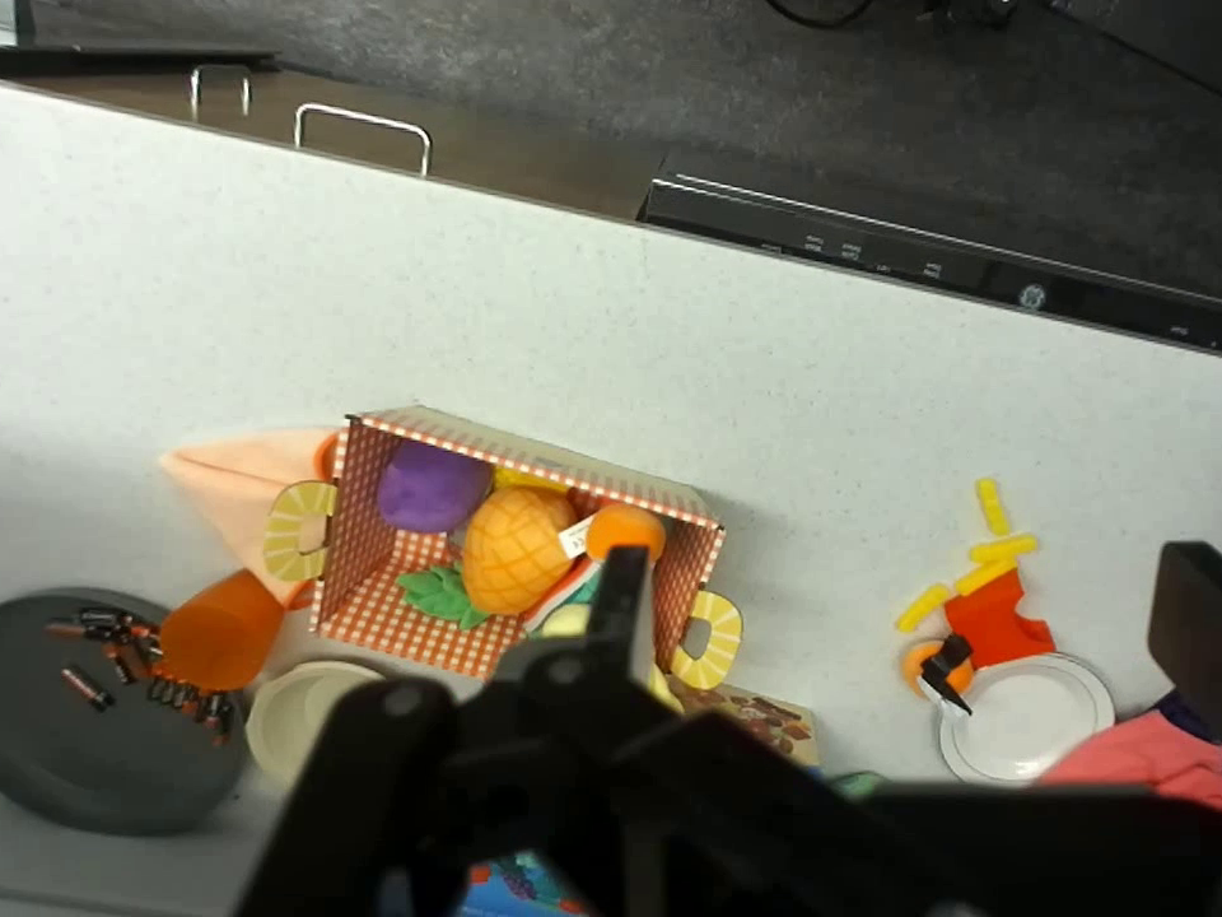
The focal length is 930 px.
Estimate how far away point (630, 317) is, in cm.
69.6
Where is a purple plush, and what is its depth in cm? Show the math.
Location: (437, 482)
Edge pixels: (382, 477), (478, 505)
Span in pixels = √((478 - 382)² + (505 - 477)²) = 100 px
True span ≈ 7.1 cm
Depth = focal length · true span / span in pixels = 930 · 7.1 / 100 = 66.0 cm
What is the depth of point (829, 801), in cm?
8.6
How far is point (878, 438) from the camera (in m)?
0.731
